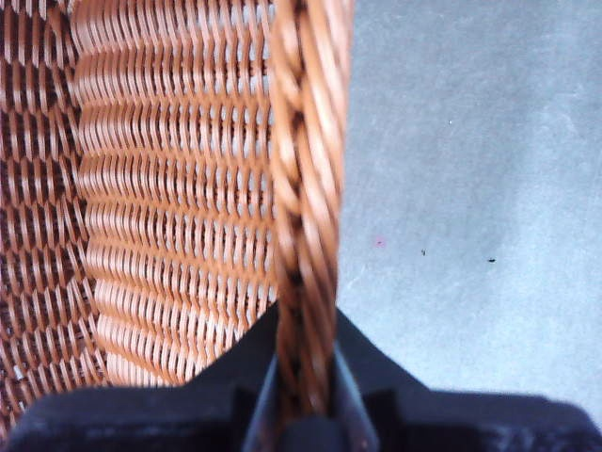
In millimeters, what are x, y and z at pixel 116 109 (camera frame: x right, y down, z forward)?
(-97, -58, 215)

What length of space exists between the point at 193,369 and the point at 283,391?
0.385 ft

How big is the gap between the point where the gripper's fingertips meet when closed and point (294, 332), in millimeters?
42

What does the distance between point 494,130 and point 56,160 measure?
0.315 m

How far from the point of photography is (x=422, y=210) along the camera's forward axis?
0.358 meters

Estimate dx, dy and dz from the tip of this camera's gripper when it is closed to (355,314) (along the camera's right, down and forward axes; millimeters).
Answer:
(40, 51, 230)

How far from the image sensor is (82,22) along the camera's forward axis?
21.7cm

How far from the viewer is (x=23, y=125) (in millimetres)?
220

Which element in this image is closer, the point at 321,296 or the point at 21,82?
the point at 321,296

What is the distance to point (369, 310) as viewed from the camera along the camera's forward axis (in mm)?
362

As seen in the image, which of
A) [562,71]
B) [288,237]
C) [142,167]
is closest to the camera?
[288,237]

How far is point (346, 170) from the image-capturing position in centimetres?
37.2

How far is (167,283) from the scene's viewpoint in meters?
0.206

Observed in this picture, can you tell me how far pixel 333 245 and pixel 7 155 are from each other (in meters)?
0.209

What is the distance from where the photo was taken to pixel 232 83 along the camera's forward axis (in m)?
0.172

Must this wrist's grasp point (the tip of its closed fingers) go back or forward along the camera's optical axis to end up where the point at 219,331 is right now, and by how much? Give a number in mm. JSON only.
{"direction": "forward", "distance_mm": 53}

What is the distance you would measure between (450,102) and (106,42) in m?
0.264

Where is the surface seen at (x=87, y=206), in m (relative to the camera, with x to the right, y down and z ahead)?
(-0.123, -0.010, 0.237)

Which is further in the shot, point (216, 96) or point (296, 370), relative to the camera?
point (216, 96)

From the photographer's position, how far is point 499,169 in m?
0.348

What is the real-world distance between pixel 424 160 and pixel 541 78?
11.2cm

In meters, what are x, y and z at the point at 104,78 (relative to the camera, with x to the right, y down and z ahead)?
(-0.104, -0.074, 0.217)

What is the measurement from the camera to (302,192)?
0.285ft

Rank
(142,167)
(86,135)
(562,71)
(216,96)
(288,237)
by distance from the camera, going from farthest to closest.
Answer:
(562,71) > (86,135) > (142,167) > (216,96) > (288,237)

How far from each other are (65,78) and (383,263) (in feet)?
0.855

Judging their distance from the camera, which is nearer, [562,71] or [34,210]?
[34,210]

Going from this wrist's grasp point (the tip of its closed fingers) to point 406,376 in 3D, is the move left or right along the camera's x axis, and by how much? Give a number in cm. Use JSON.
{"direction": "right", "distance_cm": 2.0}
